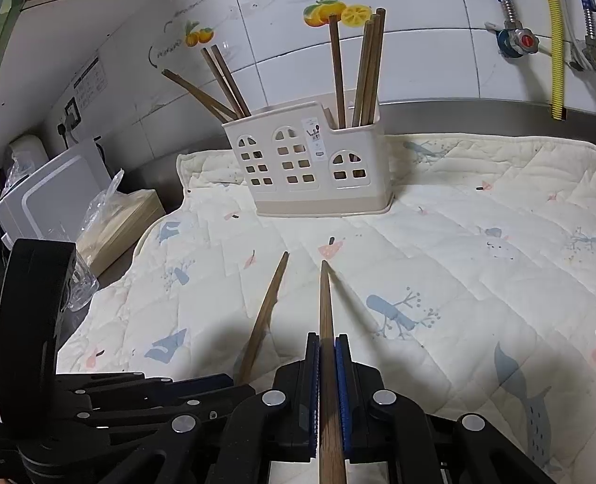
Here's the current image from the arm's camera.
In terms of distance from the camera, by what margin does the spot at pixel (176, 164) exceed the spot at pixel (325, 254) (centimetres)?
About 23.7 cm
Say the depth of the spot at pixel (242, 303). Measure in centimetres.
About 26.8 cm
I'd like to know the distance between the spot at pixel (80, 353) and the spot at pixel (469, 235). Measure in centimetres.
About 47.3 cm
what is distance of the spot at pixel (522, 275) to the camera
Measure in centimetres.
About 19.0 cm
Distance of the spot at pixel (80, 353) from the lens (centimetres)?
About 26.9 cm
